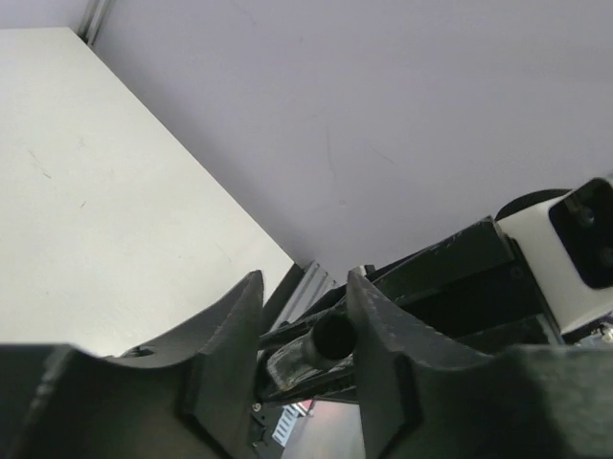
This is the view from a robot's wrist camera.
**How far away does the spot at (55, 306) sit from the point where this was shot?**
505 mm

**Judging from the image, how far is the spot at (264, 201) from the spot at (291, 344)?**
744 mm

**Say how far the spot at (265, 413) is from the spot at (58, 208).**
464 mm

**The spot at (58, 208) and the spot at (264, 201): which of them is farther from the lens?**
the spot at (264, 201)

